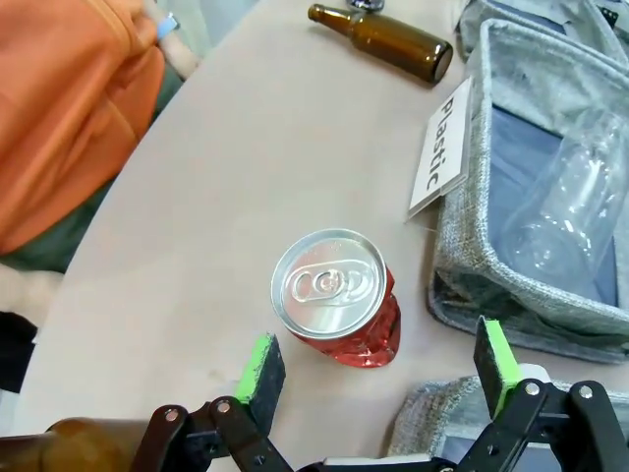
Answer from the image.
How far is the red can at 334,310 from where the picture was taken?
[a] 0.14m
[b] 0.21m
a
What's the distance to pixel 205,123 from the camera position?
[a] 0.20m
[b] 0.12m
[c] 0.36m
c
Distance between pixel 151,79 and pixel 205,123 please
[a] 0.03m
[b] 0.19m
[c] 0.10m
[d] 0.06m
c
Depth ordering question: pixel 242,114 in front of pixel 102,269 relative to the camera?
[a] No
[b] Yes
a
